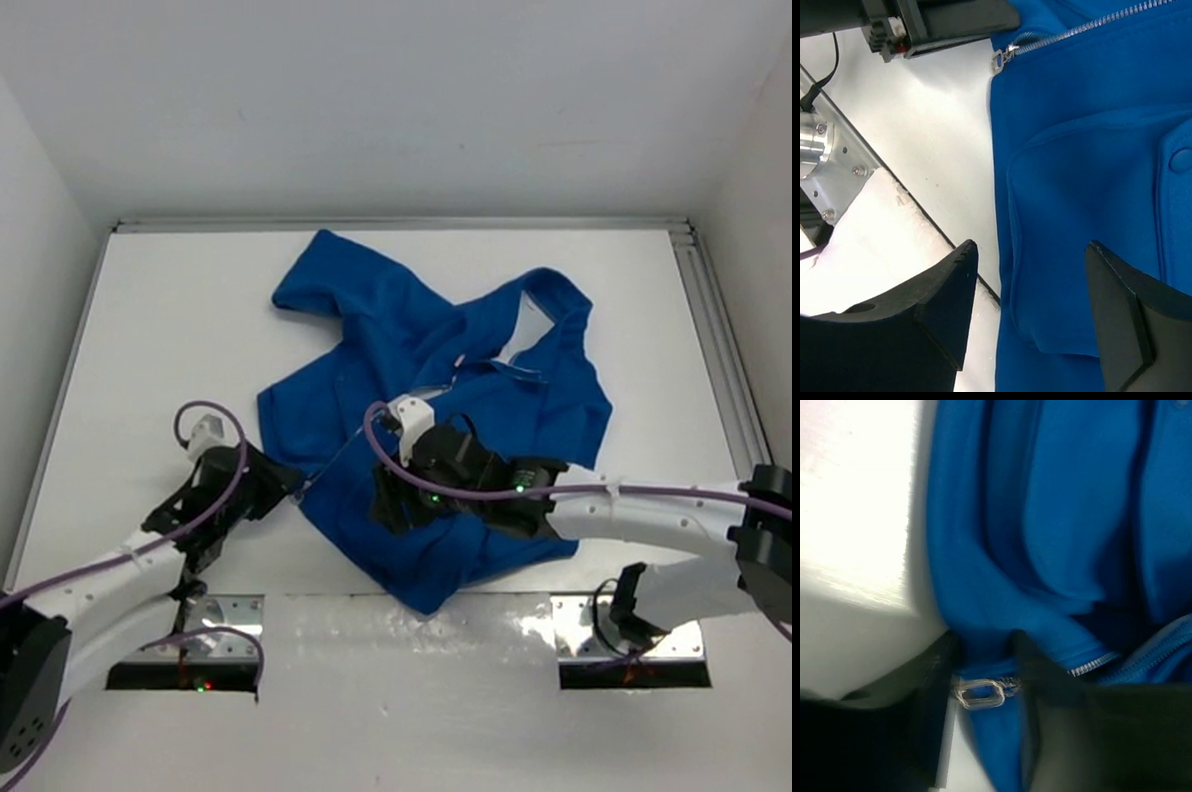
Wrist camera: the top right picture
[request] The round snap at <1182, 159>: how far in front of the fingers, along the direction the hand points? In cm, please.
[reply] 5.1
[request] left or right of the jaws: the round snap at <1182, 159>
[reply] right
